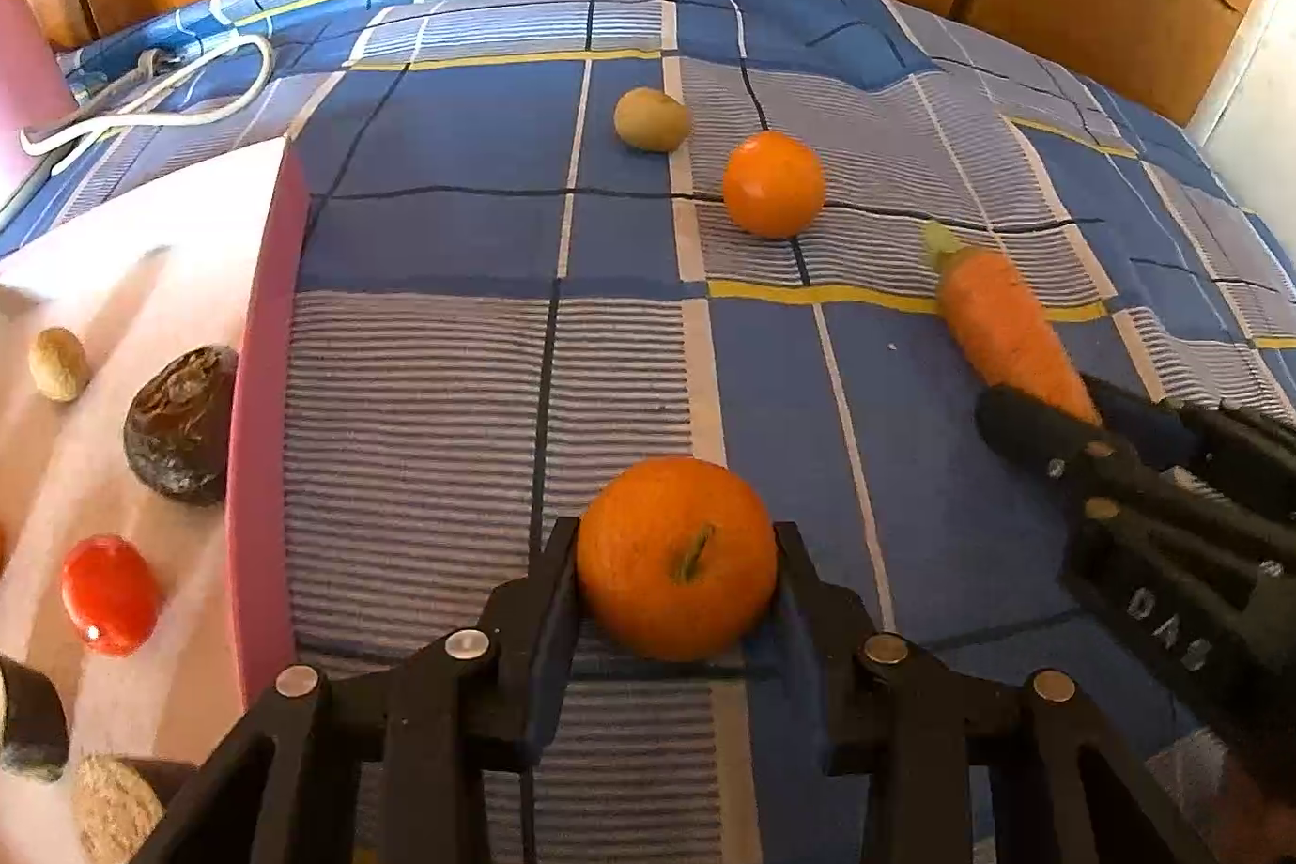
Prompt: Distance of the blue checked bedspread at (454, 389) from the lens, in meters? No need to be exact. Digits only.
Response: 0.14

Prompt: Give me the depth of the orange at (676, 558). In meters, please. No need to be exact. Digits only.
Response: 0.10

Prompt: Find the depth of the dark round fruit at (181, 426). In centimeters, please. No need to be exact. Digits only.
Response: 10

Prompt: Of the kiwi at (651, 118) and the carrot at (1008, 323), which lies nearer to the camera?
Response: carrot

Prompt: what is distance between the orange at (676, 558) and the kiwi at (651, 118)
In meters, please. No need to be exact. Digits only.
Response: 0.17

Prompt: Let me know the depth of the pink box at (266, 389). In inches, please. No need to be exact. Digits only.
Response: 5

